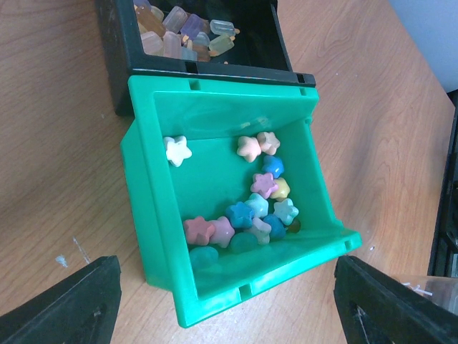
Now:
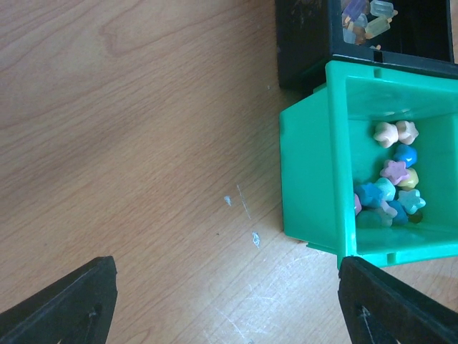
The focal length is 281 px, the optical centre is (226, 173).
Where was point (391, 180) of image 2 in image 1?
[261, 195]
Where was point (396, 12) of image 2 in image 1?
[237, 31]
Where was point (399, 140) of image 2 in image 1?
[263, 151]
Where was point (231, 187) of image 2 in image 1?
[65, 243]
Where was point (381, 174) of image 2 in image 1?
[252, 190]
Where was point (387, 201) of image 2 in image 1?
[261, 217]
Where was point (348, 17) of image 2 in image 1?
[186, 36]
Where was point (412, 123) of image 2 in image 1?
[272, 133]
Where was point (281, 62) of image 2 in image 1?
[111, 87]
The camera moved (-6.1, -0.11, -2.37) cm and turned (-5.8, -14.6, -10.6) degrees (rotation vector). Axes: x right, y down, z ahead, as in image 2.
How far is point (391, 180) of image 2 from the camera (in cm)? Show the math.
In image 1: (261, 195)
Lens distortion: small
Without the rotation = (261, 195) rotated by (5.8, 14.6, 10.6) degrees = (335, 180)
Parallax in x = 335 - 391 = -56 px
Pixels from centre = 335 - 226 = 109 px
Depth = (focal length · move right - pixels from centre · move ahead) / parallax = (281 · (-6.1) - 109 · (-2.37)) / (-56) = (-1714.1 - (-258.33)) / (-56) = -1455.77 / (-56) = 26.0 cm
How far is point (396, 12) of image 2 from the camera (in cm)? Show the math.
In image 1: (237, 31)
Lens distortion: small
Without the rotation = (237, 31) rotated by (5.8, 14.6, 10.6) degrees = (346, -4)
Parallax in x = 346 - 396 = -50 px
Pixels from centre = 346 - 226 = 120 px
Depth = (focal length · move right - pixels from centre · move ahead) / parallax = (281 · (-6.1) - 120 · (-2.37)) / (-50) = (-1714.1 - (-284.4)) / (-50) = -1429.7 / (-50) = 28.6 cm
